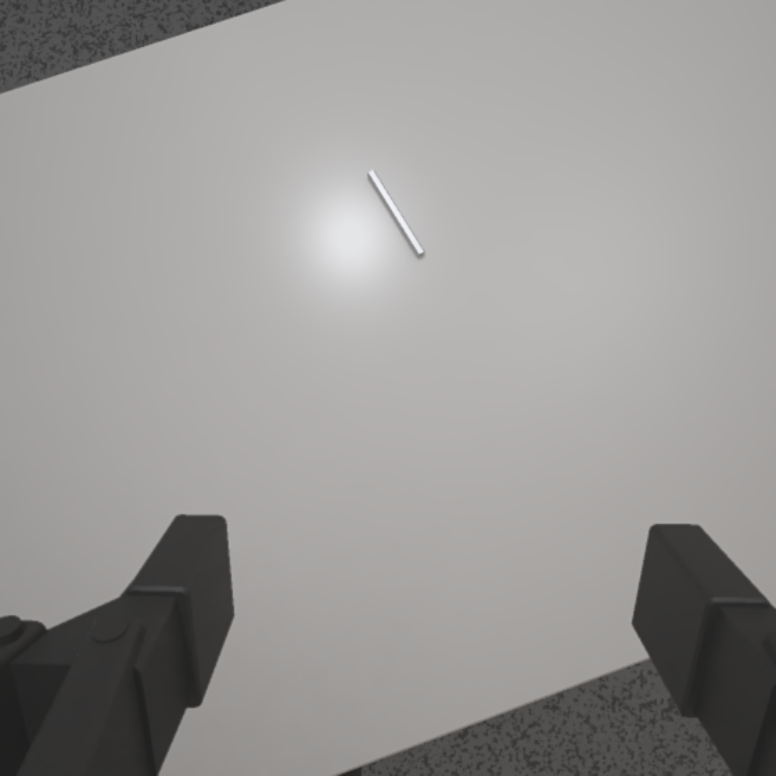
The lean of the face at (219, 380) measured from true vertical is 90 deg.
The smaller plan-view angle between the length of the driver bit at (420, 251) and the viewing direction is 27 deg.
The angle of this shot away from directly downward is 7 deg.
